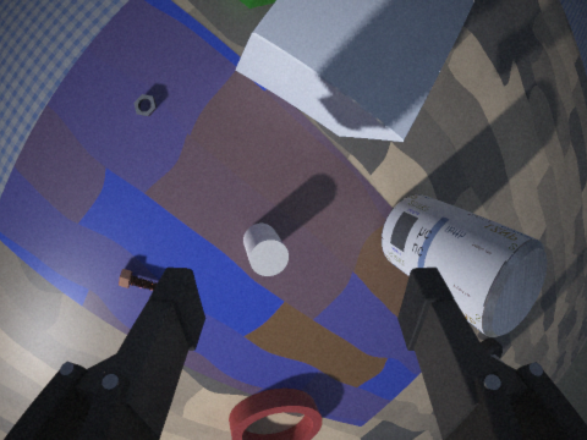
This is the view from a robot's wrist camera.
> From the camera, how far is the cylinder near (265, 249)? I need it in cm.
17.9 cm
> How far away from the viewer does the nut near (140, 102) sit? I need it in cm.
15.9 cm
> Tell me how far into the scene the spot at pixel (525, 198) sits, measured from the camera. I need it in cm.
29.2 cm
